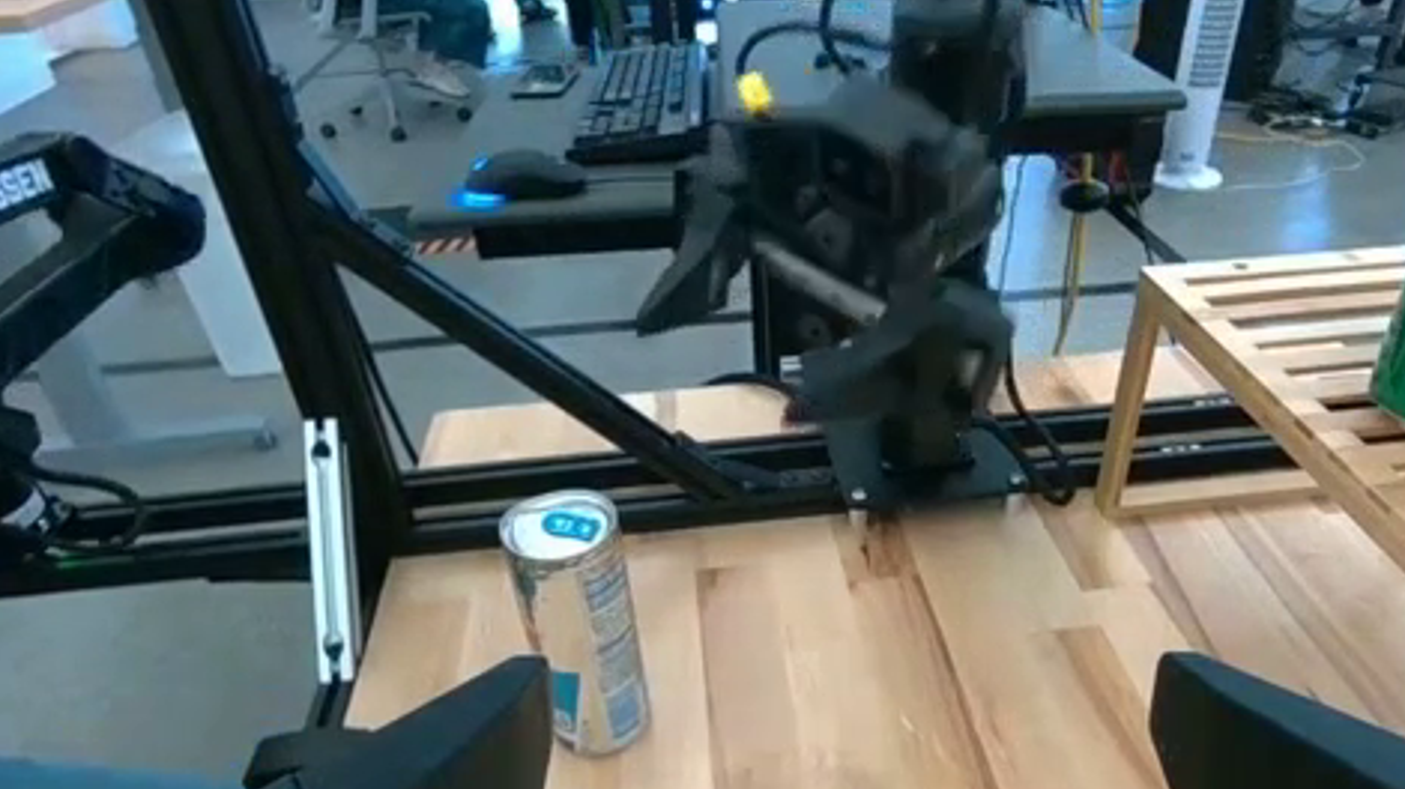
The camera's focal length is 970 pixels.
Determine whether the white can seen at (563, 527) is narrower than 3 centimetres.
no
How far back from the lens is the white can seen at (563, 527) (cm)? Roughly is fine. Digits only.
43
